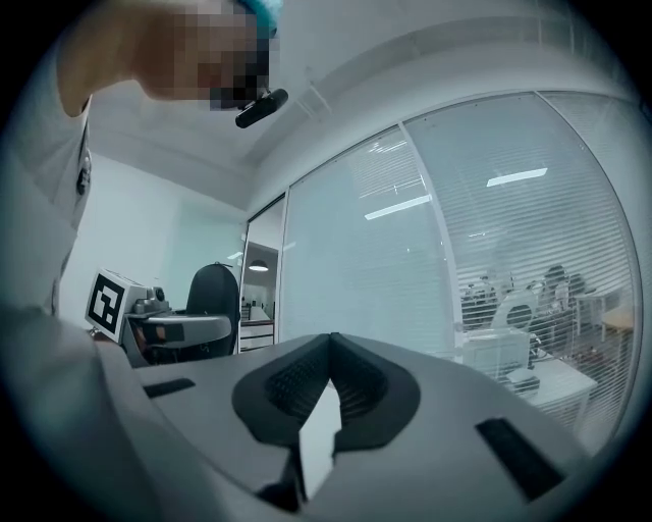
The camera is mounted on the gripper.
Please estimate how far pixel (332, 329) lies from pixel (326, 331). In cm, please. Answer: Around 5 cm.
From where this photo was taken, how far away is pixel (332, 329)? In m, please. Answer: Around 0.80 m.
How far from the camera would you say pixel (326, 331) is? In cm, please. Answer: Around 83 cm.
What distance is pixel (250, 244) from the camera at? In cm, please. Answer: Around 206 cm.
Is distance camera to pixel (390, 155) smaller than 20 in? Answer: No.
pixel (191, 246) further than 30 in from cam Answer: Yes.
